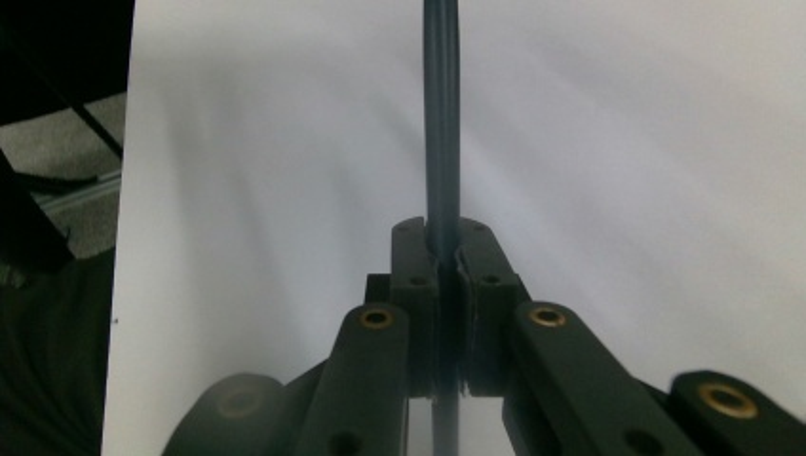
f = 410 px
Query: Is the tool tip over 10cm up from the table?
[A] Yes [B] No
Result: [B] No
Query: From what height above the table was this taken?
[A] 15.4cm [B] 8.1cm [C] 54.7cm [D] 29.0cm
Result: [A] 15.4cm
